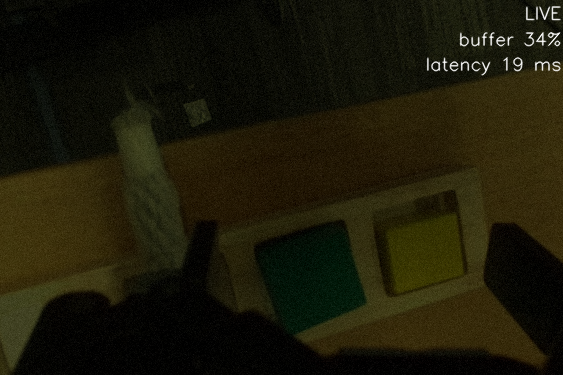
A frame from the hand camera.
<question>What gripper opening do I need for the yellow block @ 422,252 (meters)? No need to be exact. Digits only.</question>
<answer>0.04</answer>
